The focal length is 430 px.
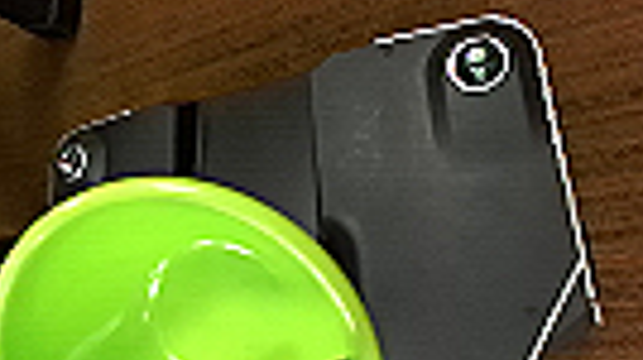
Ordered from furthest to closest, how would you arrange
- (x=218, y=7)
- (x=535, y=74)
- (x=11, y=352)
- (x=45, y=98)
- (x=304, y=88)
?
(x=45, y=98)
(x=218, y=7)
(x=304, y=88)
(x=535, y=74)
(x=11, y=352)

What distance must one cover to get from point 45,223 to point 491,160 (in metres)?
0.371

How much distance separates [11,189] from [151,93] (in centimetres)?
54.6

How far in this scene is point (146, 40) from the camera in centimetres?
80.3

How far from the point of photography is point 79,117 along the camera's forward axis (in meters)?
0.880

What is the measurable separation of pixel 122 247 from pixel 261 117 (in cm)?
44.7

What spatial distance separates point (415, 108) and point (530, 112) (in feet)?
0.340

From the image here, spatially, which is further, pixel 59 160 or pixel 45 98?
pixel 45 98

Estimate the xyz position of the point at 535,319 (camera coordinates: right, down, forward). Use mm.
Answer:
(180, 118, 372)

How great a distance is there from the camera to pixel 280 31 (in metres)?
0.657

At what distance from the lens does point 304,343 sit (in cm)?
15.5

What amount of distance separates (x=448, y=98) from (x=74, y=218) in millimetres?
372

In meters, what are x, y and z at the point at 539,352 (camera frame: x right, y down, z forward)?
(0.182, 0.145, 0.368)

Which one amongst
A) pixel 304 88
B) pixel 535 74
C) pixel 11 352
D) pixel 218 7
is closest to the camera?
pixel 11 352

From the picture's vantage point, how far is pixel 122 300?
16.2 centimetres

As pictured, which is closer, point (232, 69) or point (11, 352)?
point (11, 352)

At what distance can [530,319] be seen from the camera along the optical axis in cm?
37.3

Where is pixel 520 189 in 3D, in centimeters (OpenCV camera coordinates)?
(17.8, 0.9, 39.8)

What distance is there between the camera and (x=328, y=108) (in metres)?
0.480

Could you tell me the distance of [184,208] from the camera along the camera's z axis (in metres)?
0.143

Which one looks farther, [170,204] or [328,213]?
[328,213]

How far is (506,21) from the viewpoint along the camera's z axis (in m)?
0.428

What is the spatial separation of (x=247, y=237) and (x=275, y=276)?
18 mm
